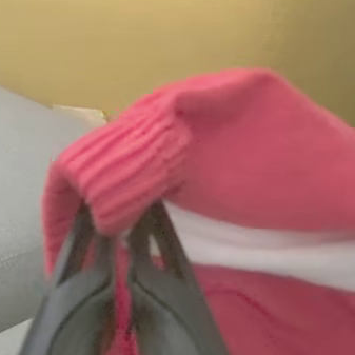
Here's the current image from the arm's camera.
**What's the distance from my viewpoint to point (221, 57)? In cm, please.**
Its depth is about 80.8 cm.

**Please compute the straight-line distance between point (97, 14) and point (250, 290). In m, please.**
About 1.004 m apart.

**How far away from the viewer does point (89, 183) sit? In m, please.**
It's about 0.083 m away.

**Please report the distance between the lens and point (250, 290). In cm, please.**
Point (250, 290) sits about 12.3 cm away.

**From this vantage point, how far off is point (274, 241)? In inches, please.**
Close to 4.4 in.

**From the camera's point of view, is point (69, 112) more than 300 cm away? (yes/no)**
no

